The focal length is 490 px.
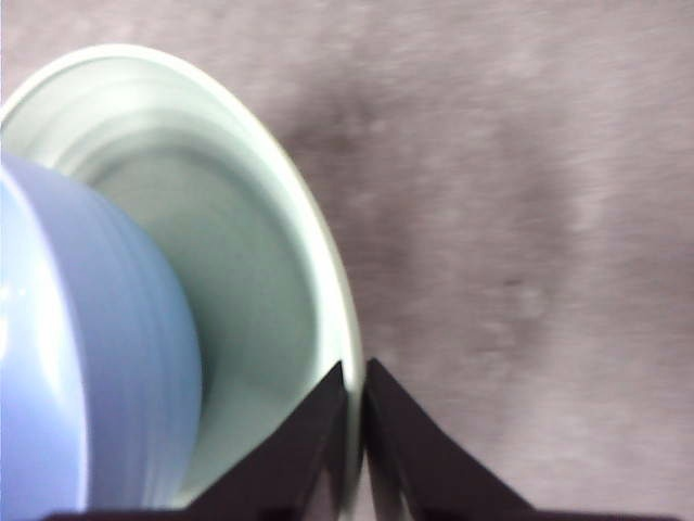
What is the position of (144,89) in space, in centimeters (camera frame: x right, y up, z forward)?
(-6.1, 4.9, 14.2)

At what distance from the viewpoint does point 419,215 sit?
0.769 ft

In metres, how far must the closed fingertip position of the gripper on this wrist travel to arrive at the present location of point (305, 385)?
0.019

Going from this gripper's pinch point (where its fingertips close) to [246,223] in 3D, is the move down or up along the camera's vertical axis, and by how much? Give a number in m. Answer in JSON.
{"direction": "up", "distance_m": 0.040}

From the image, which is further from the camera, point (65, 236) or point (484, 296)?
point (484, 296)

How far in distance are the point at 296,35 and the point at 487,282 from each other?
0.195 m

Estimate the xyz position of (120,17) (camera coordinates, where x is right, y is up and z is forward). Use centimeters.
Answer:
(-18.6, 19.1, 38.9)

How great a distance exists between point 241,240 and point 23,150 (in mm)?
82

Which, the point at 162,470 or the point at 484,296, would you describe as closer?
the point at 162,470

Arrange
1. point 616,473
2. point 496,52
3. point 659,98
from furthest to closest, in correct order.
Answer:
point 496,52, point 659,98, point 616,473

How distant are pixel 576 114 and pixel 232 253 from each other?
16.2 cm

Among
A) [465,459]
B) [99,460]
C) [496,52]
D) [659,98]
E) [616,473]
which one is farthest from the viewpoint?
[496,52]

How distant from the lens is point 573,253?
0.201 m

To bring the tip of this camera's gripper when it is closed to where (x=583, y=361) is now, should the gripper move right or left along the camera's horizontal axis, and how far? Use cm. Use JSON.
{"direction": "right", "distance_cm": 8.7}

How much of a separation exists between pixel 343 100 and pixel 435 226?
0.096 m

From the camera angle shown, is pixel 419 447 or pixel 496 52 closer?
pixel 419 447

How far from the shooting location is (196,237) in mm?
151

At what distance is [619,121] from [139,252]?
0.632 ft

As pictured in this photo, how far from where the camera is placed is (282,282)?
0.450 feet

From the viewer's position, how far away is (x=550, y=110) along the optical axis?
22.0cm

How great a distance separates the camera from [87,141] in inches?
6.23

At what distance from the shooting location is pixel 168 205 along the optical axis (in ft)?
0.505

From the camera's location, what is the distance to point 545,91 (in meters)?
0.223

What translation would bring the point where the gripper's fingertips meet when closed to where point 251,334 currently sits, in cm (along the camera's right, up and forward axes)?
(-3.1, 0.8, 1.9)

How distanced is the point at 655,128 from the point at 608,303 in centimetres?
7.4

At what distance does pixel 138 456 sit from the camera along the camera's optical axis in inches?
4.39

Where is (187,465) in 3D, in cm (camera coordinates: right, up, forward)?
(-4.7, -5.7, 13.7)
